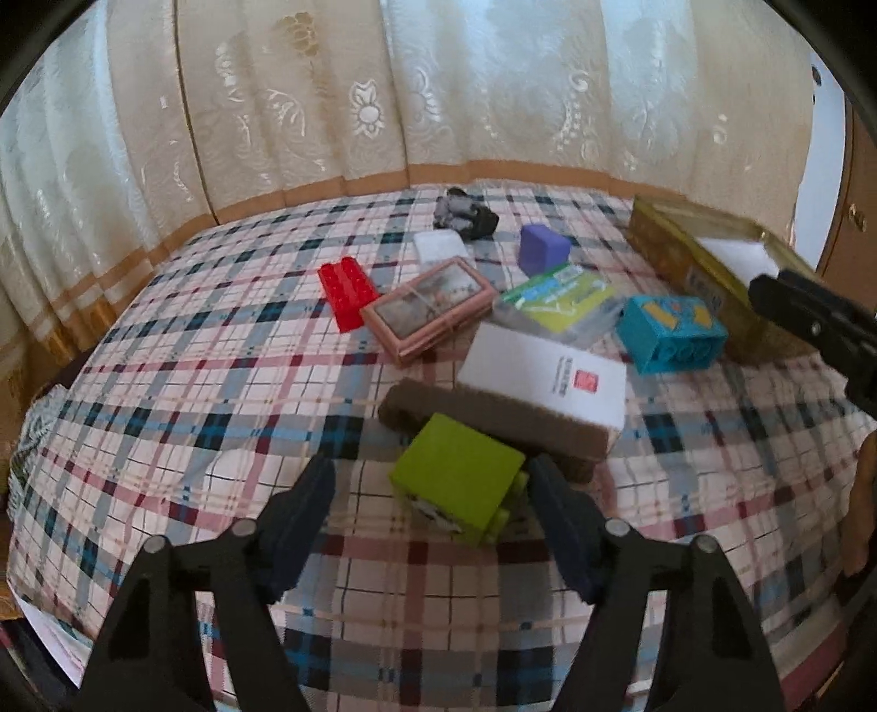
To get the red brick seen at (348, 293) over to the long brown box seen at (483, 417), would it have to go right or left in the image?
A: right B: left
A
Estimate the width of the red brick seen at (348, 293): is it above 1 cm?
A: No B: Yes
B
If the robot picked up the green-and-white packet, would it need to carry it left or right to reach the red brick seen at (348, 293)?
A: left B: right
A
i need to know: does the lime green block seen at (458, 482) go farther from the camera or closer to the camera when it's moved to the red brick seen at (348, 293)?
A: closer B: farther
B
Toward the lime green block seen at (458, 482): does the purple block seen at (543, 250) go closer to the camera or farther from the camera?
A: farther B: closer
B
